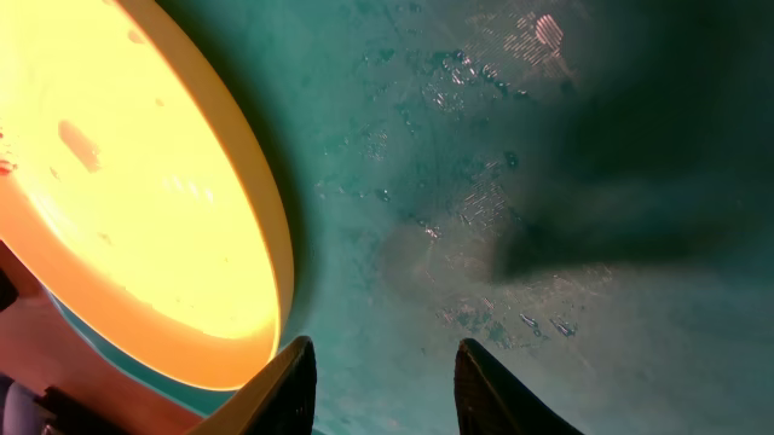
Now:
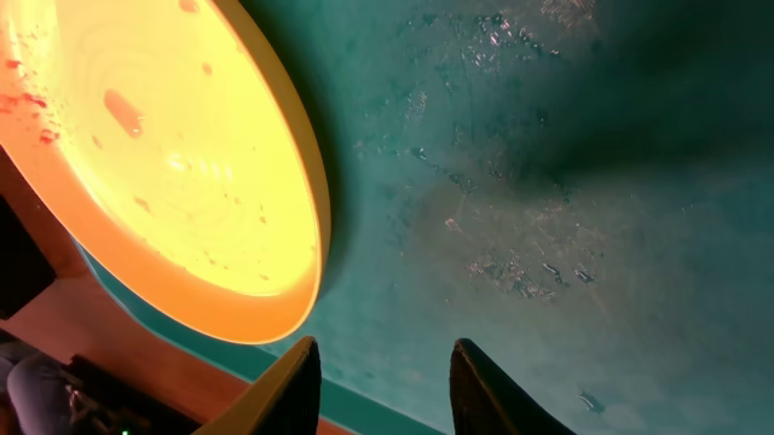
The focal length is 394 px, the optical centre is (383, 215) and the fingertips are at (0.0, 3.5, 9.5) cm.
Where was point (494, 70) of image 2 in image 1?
[457, 110]
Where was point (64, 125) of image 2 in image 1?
[21, 155]
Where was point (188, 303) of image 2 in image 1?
[152, 344]
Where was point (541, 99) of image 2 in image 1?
[508, 141]
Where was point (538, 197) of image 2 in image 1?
[511, 245]
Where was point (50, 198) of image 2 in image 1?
[6, 233]
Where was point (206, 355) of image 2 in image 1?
[175, 397]
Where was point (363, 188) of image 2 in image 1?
[326, 230]
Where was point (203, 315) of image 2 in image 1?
[168, 357]
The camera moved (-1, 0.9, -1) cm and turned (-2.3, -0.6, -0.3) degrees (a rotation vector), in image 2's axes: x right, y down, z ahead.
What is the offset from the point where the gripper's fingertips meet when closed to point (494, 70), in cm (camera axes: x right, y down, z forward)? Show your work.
In image 1: (457, 110)
Lens distortion: small
Without the rotation = (457, 110) rotated by (2.3, 0.6, 0.3) degrees = (463, 93)
Shift in x = 463 − 494 = -31 px
Pixels from centre = 463 − 383 = 80 px
Depth = (focal length × move right − pixels from centre × move ahead) / shift = (394 × (-1) − 80 × (-1)) / (-31) = (-394 − (-80)) / (-31) = -314 / (-31) = 10.1 cm
Right of the camera = (x − centre x) × depth / focal length = (494 − 383) × 10.1 / 394 = 2.8 cm
Down from the camera = (y − centre y) × depth / focal length = (70 − 215) × 10.1 / 394 = -3.7 cm
Offset = (right, down, depth) − fingertips = (2.8, -3.7, 10.1) − (0.0, 3.5, 9.5) = (2.8, -7.2, 0.6) cm
Would the fingertips close on that exact spot? no
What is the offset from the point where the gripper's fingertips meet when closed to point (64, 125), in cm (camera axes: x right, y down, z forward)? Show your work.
In image 1: (21, 155)
Lens distortion: small
Without the rotation = (21, 155) rotated by (2.3, 0.6, 0.3) degrees = (26, 137)
Shift in x = 26 − 64 = -38 px
Pixels from centre = 26 − 383 = -357 px
Depth = (focal length × move right − pixels from centre × move ahead) / shift = (394 × (-1) − (-357) × (-1)) / (-38) = (-394 − 357) / (-38) = -751 / (-38) = 19.8 cm
Right of the camera ≈ -16.3 cm
Down from the camera ≈ -4.6 cm
Offset = (right, down, depth) − fingertips = (-16.3, -4.6, 19.8) − (0.0, 3.5, 9.5) = (-16.3, -8.1, 10.3) cm
Would the fingertips close on that exact spot? no
